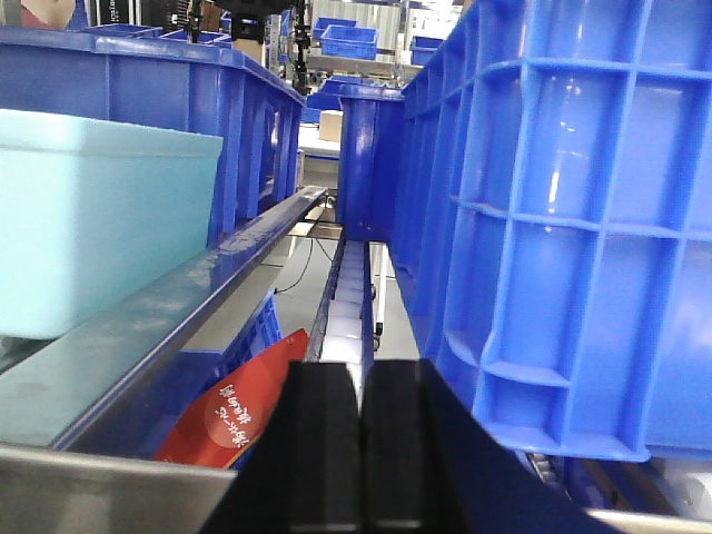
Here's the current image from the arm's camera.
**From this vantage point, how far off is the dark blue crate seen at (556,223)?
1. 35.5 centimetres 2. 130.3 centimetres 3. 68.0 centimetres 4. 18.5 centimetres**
4

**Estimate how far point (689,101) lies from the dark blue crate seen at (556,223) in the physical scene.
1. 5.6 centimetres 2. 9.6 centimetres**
1

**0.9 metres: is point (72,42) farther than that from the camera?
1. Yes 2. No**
2

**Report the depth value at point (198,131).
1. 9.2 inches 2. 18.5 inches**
2

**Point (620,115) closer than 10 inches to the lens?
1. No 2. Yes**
2

